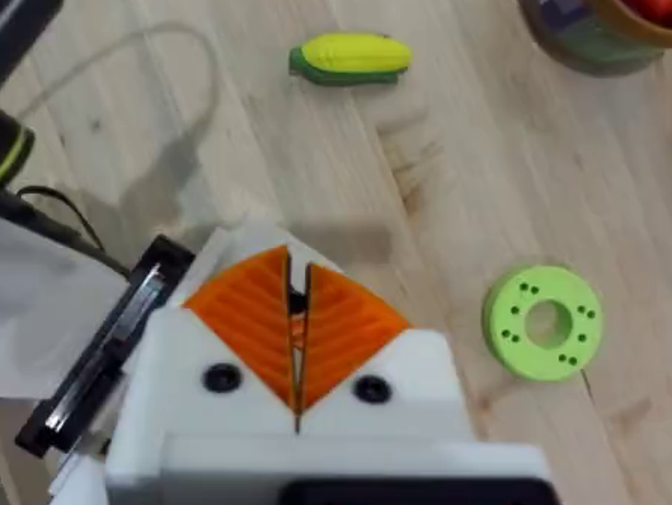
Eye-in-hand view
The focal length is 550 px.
> Width of the yellow vegetable greater than 2 centimeters?
Yes
> Could you work out the distance between the bucket at (x=601, y=24) and the yellow vegetable at (x=351, y=56)?
~16.6 centimeters
> depth from camera for the bucket
~36.6 centimeters
> What's the distance to the yellow vegetable from the camera position?
~39.6 centimeters
> From the image, estimate how long the yellow vegetable really is.
~9.2 centimeters
